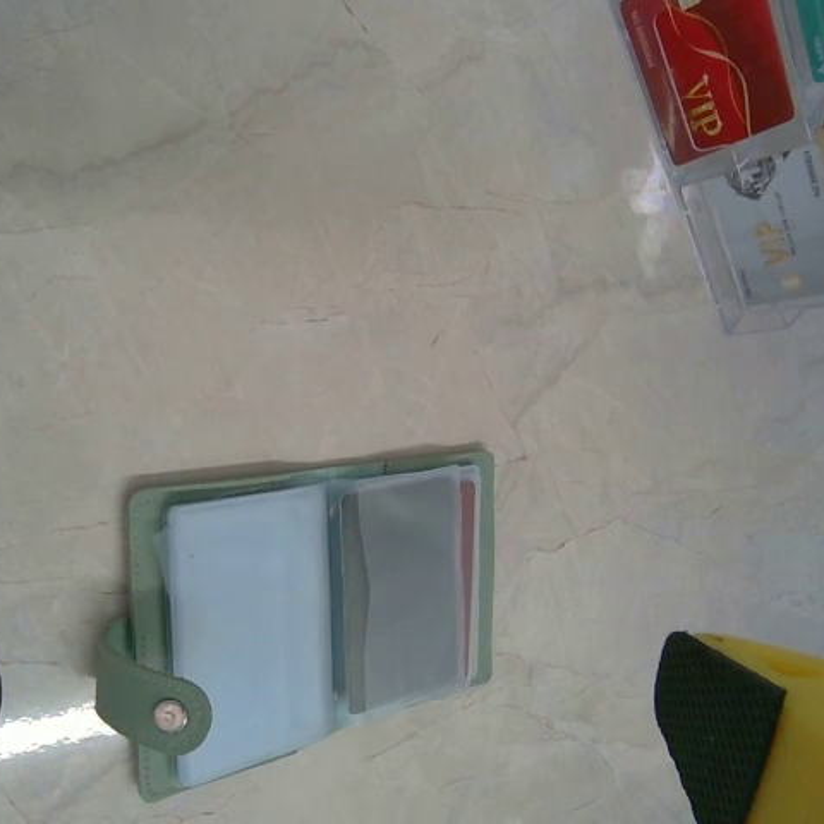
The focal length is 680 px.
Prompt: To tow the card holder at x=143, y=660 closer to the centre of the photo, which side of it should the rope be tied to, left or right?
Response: right

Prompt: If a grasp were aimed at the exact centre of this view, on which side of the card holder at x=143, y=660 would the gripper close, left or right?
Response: right

